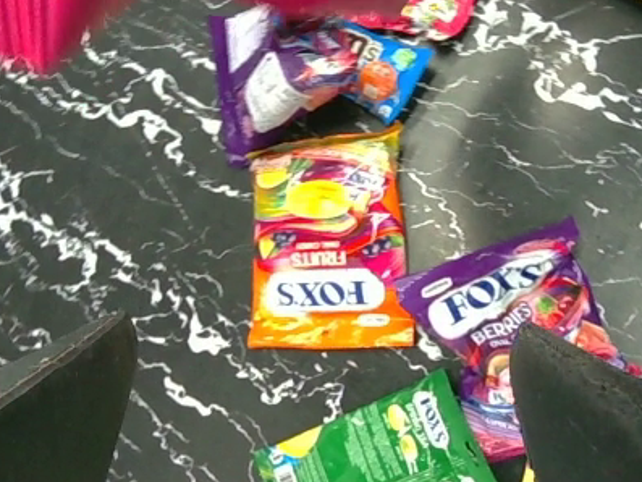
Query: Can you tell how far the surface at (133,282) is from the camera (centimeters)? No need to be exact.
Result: About 58 cm
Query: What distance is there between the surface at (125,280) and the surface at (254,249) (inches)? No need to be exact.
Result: About 5 in
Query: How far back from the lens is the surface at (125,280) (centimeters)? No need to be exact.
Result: About 58 cm
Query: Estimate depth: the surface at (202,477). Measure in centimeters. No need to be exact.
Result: About 53 cm
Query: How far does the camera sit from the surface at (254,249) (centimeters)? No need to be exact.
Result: About 54 cm
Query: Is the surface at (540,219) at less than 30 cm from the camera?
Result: No
